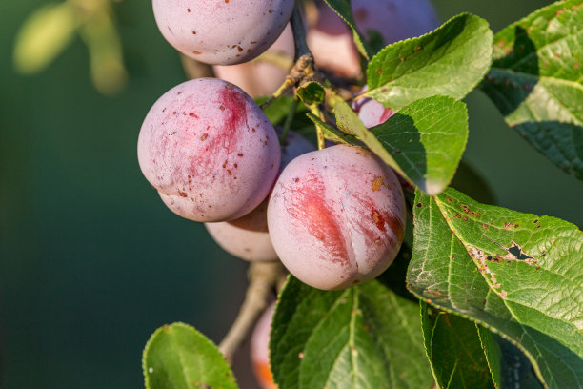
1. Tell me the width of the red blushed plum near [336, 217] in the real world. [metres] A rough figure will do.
0.04 m wide.
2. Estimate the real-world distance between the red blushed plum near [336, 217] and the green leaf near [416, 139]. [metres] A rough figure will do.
Close to 0.03 m.
